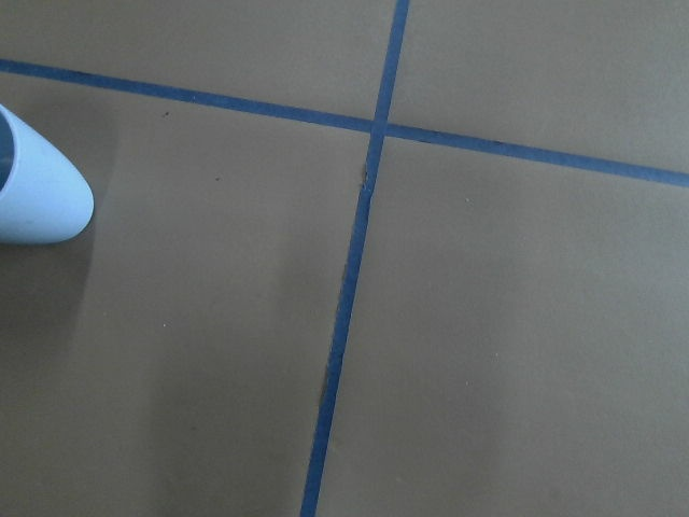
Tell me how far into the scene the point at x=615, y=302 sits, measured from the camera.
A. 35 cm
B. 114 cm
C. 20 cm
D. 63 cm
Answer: A. 35 cm
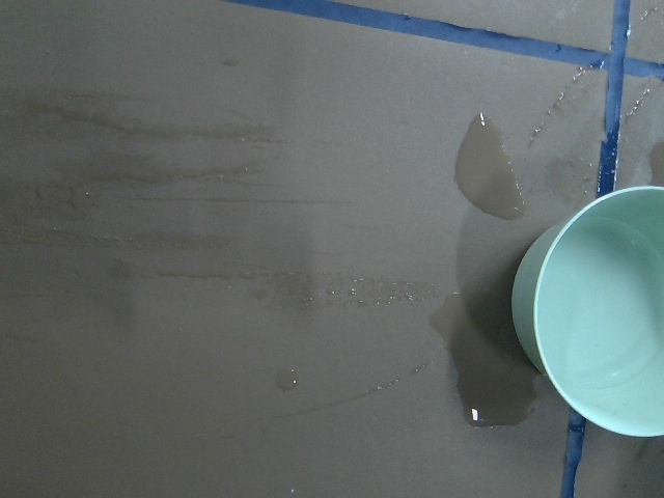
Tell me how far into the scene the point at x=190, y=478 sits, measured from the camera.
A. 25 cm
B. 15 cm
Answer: A. 25 cm
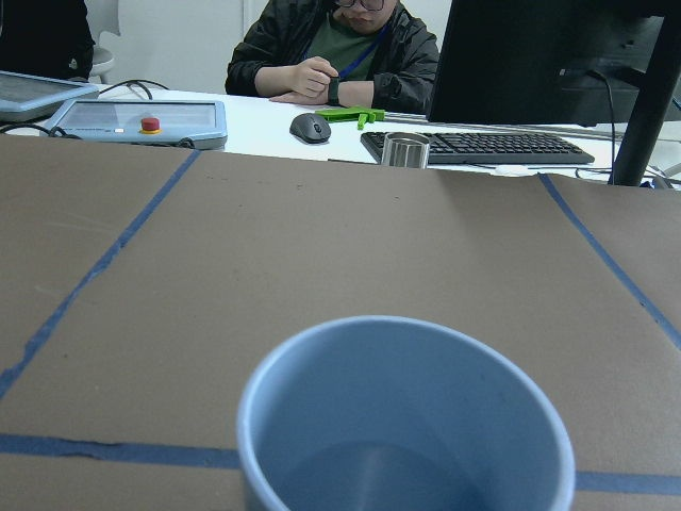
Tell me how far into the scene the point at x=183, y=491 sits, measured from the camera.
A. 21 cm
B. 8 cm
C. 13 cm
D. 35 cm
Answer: A. 21 cm
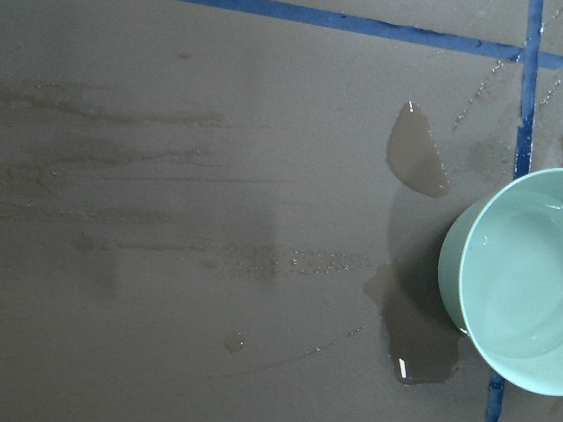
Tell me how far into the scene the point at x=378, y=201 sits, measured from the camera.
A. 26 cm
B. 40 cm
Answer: A. 26 cm
